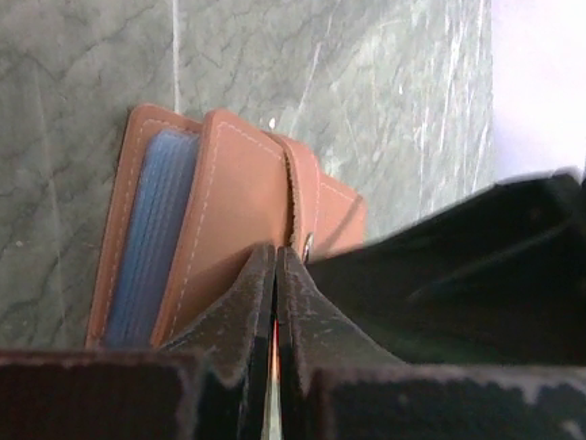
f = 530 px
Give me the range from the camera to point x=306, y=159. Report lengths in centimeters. ~16.4 centimeters.
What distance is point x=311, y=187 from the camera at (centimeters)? ~16.7 centimeters.
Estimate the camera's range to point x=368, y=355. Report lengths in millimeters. ~77 millimeters.
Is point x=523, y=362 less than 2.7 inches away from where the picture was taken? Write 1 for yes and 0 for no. 0
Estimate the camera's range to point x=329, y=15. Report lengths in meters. ~0.214 meters.
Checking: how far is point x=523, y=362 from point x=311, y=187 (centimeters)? ~7.8 centimeters.
